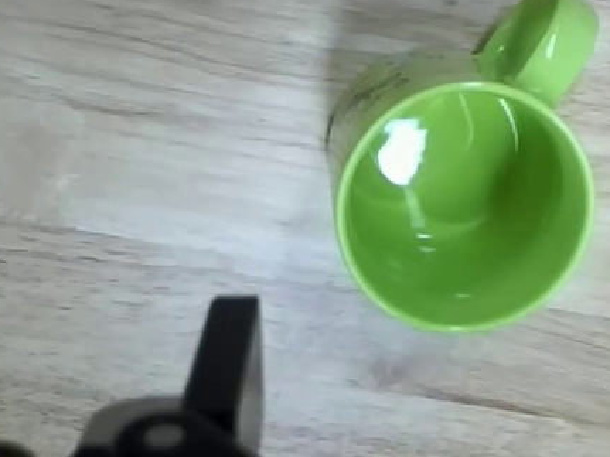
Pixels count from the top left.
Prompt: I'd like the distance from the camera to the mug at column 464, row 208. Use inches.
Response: 16.7

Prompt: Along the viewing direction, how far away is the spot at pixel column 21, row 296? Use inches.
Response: 17.5

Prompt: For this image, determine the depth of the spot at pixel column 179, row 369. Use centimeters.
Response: 45.6

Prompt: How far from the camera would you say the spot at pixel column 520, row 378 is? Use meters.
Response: 0.459

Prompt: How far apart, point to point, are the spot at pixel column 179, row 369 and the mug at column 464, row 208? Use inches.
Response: 5.6

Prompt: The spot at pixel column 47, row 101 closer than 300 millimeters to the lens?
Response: no

